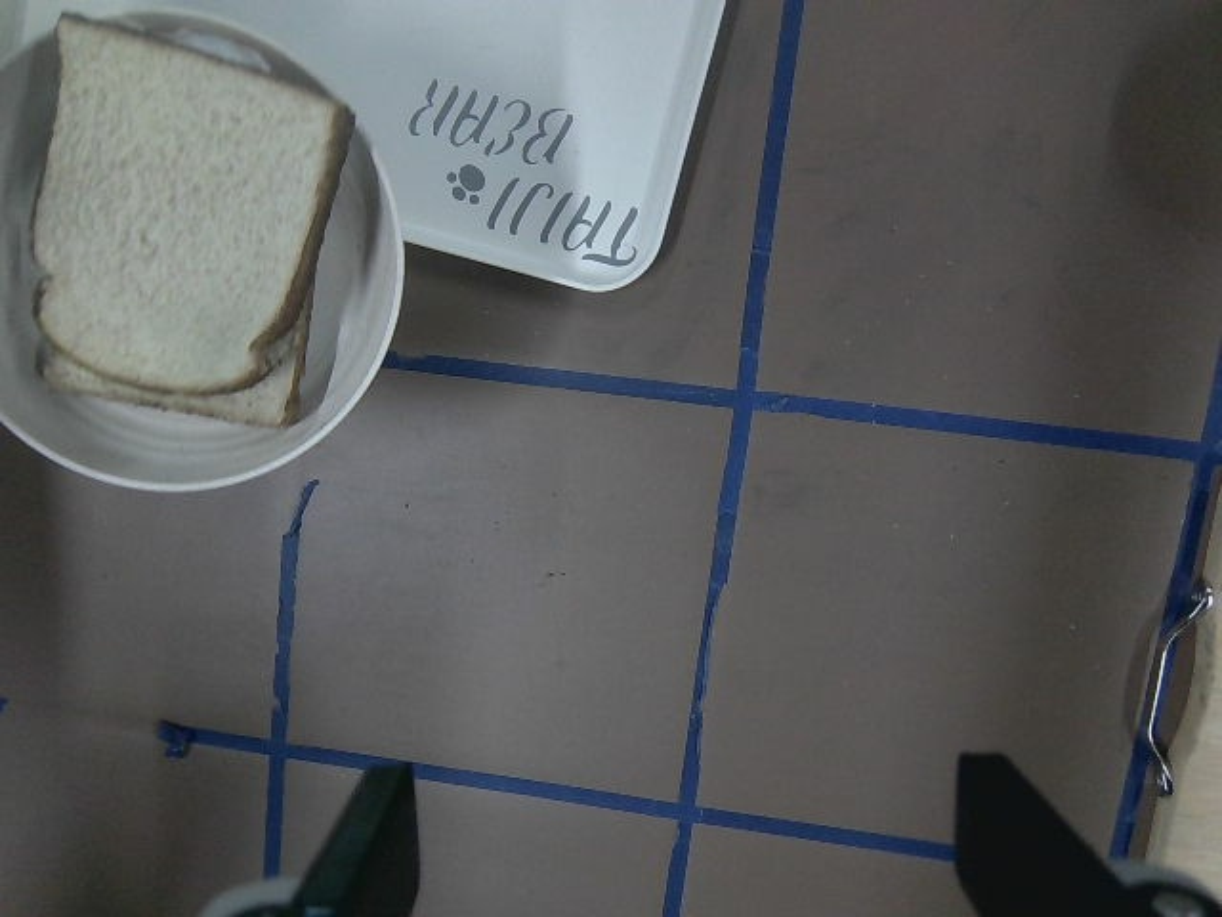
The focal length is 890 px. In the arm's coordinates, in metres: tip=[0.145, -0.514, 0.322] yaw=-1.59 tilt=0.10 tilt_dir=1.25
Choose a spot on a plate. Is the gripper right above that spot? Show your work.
Plate: at (361, 325)
Going straight down, the gripper lands at: (698, 516)
Gap right in the image ≈ -0.140 m
Gap up in the image ≈ 0.099 m
Image right, in the arm's axes = (cos(yaw), sin(yaw)) = (cos(-1.59), sin(-1.59)) = (-0.019, -1.000)
Image up, in the arm's axes = (-sin(yaw), cos(yaw)) = (1.000, -0.019)
Move = gap right × image right + gap up × image up = -0.140 × (-0.019, -1.000) + 0.099 × (1.000, -0.019) = (0.102, 0.138) m
New position = tip + move = (0.145, -0.514) + (0.102, 0.138) = (0.247, -0.376) m
Length of the move = √(0.102² + 0.138²) = 0.172 m
Lined up (within 0.02 m)? 0.172 ≥ 0.02, so no
